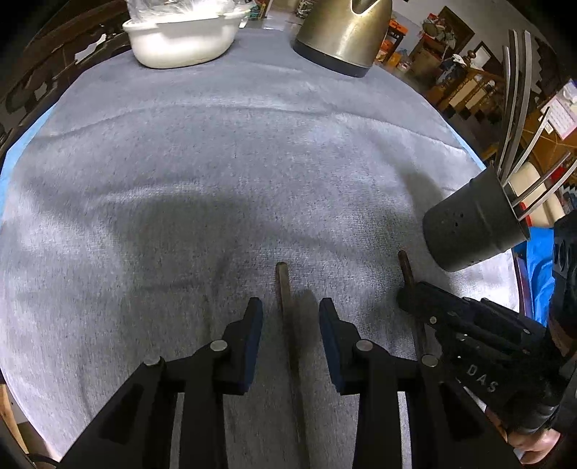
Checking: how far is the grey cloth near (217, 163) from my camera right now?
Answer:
About 6.1 inches.
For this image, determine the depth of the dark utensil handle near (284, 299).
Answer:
About 5.3 inches.
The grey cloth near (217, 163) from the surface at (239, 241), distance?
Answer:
About 2.6 inches.
